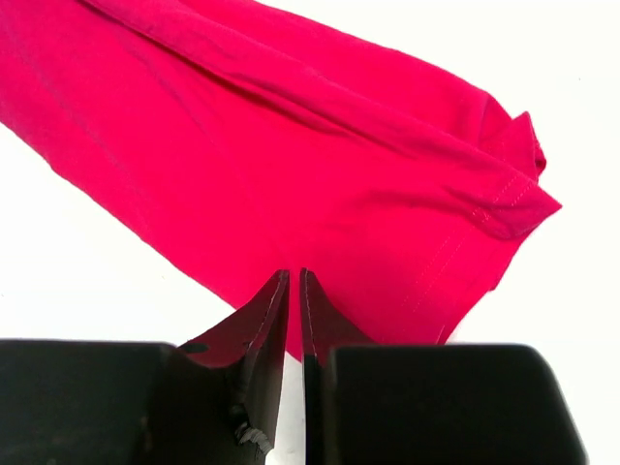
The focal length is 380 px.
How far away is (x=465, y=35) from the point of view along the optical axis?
8.21 inches

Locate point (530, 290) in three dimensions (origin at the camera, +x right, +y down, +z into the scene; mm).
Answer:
(115, 27, 197)

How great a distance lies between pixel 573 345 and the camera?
192mm

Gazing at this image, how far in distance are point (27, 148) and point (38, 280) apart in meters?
0.087

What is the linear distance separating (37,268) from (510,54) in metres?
0.311

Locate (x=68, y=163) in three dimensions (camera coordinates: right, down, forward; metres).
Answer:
(-0.151, -0.047, 0.234)

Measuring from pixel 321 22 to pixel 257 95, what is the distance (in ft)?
0.201

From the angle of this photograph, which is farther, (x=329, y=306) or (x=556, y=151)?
(x=556, y=151)

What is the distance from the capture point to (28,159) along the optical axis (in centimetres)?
24.6

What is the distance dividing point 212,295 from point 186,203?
56 millimetres

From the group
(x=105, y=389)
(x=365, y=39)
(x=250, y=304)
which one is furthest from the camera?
(x=365, y=39)

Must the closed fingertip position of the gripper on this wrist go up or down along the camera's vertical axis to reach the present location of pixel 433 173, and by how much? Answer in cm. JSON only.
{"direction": "up", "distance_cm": 5.0}

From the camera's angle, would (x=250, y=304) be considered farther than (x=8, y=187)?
No

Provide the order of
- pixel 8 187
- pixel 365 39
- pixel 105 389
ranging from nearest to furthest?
pixel 105 389 → pixel 365 39 → pixel 8 187

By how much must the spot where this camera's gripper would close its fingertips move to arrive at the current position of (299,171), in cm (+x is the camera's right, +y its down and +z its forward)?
(0.1, -5.3, 5.8)

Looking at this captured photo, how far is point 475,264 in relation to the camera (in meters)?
0.191

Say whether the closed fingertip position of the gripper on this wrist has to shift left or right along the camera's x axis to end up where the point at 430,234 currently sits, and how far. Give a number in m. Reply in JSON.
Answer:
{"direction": "right", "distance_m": 0.068}

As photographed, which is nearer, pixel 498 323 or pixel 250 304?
pixel 250 304

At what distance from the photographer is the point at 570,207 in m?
0.196

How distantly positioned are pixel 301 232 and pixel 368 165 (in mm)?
50

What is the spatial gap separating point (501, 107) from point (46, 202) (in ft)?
0.915

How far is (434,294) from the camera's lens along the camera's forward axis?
0.193 metres

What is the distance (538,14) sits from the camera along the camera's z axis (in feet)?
0.668

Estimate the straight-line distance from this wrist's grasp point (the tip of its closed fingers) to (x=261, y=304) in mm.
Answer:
42

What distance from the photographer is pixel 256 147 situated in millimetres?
213

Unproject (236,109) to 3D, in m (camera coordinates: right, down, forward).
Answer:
(-0.042, -0.073, 0.215)

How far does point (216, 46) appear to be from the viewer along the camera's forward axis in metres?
0.209
